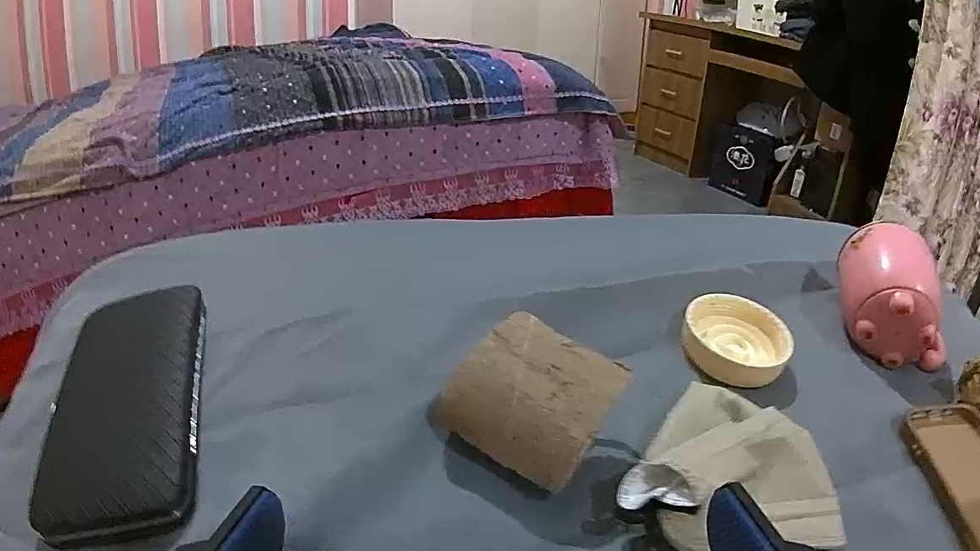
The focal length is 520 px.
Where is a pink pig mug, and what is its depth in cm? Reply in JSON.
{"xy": [892, 296], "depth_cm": 23.5}
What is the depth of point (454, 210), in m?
1.102
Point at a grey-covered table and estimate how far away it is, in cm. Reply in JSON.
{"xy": [409, 282], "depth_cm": 29.0}
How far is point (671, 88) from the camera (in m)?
2.091
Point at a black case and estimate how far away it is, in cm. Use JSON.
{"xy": [121, 411], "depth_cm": 18.3}
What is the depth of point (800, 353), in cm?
26.4
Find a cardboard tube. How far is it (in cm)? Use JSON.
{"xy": [531, 411], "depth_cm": 17.9}
